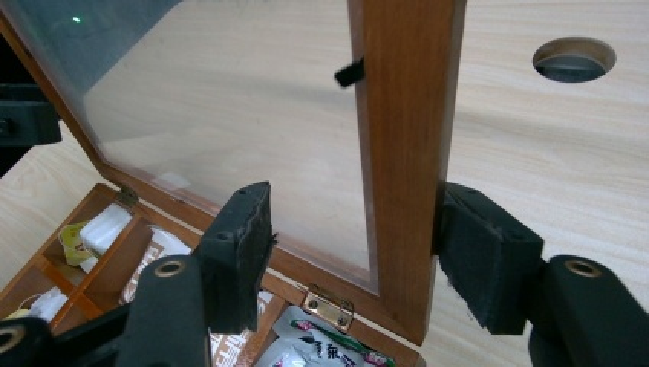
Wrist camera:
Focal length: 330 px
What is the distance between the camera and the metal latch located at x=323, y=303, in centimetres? Around 15.2 centimetres.
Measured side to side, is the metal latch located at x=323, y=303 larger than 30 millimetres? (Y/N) N
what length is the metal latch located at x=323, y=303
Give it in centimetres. About 2.3 centimetres, I think.
